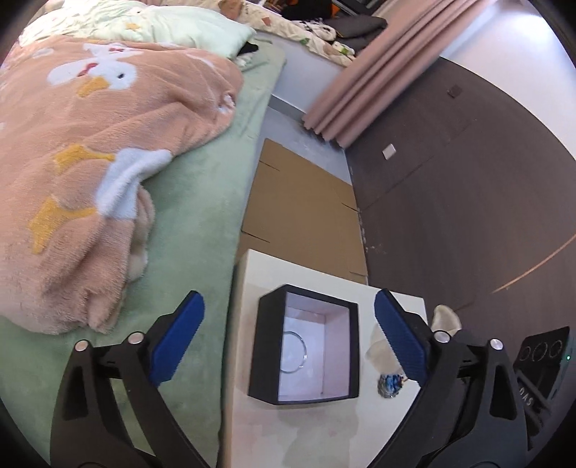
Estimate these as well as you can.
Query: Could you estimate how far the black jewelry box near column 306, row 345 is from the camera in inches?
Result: Roughly 9.9in
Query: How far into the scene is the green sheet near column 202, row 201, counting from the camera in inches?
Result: Roughly 11.0in
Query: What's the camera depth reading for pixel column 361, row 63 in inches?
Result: Roughly 41.5in
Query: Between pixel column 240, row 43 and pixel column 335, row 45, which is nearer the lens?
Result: Pixel column 240, row 43
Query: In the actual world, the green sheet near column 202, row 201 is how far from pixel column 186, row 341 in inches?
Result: Roughly 8.9in
